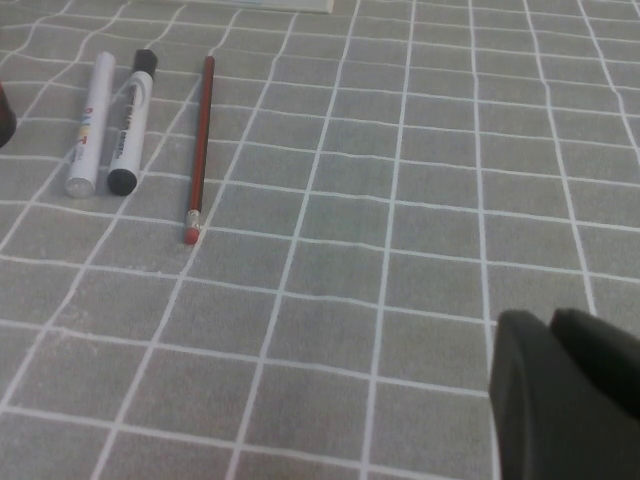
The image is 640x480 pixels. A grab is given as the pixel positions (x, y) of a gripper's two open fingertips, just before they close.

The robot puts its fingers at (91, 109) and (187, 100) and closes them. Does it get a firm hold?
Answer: Yes

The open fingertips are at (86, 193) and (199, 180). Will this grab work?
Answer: No

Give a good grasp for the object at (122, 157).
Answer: [[106, 133], [165, 131]]

